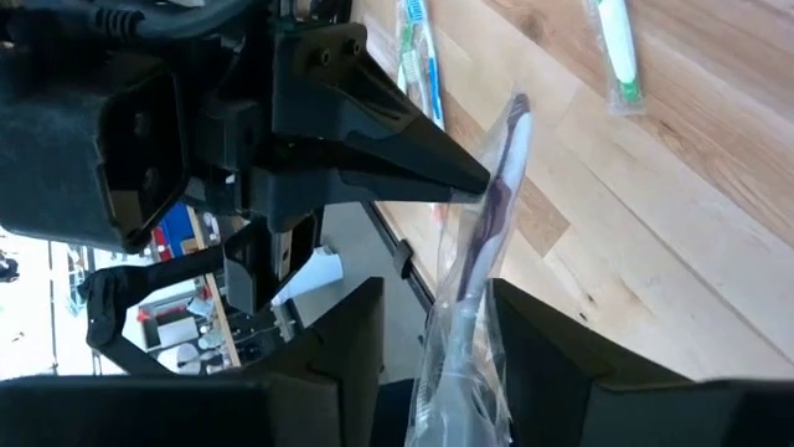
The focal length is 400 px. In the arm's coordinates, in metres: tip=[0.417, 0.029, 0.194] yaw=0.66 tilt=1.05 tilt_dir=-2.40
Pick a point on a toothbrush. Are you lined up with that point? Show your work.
Toothbrush: pixel (624, 50)
Going straight down, the gripper lands at: (772, 178)
Error right in the image ~ -0.085 m
Error up in the image ~ 0.057 m
Image right, in the arm's axes = (cos(yaw), sin(yaw)) = (cos(0.66), sin(0.66)) = (0.790, 0.613)
Image up, in the arm's axes = (-sin(yaw), cos(yaw)) = (-0.613, 0.790)
Move = error right * image right + error up * image up = -0.085 * (0.790, 0.613) + 0.057 * (-0.613, 0.790) = (-0.102, -0.007) m
New position = tip + move = (0.417, 0.029) + (-0.102, -0.007) = (0.315, 0.022) m
Distance to move = sqrt((-0.102)**2 + (-0.007)**2) = 0.102 m
Lined up (within 0.02 m)? 0.102 >= 0.02, so no
